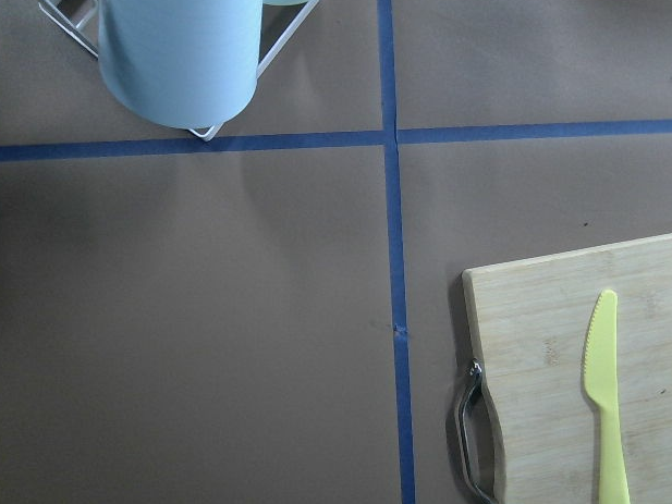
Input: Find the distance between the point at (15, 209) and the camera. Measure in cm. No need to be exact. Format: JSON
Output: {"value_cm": 33}
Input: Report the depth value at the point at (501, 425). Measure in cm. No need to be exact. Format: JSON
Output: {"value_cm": 34}
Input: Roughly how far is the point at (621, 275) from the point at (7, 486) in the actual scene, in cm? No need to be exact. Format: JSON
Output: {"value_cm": 43}
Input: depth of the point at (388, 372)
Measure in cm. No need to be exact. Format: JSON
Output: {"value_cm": 35}
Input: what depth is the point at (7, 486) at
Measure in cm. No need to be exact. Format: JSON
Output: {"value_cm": 33}
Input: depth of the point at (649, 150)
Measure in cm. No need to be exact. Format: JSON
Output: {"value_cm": 36}
